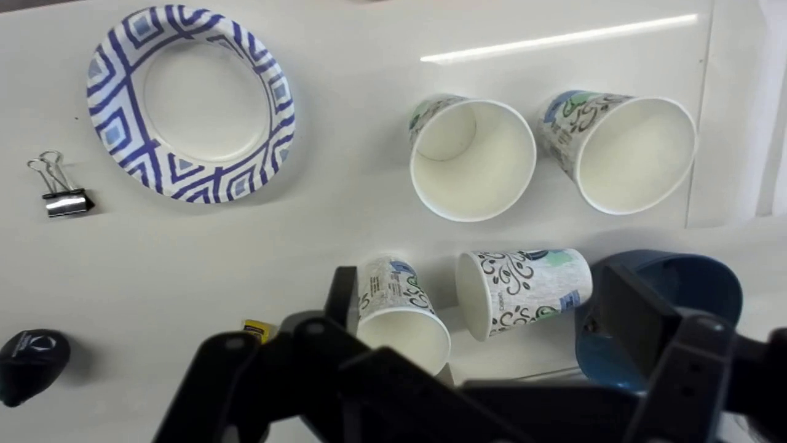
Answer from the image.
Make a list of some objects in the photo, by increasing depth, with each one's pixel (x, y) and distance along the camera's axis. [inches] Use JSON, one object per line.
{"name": "blue patterned paper plate", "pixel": [191, 104], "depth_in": 15.0}
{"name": "black binder clip", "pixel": [61, 199], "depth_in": 15.5}
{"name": "dark blue bowl", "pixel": [695, 282], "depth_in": 19.3}

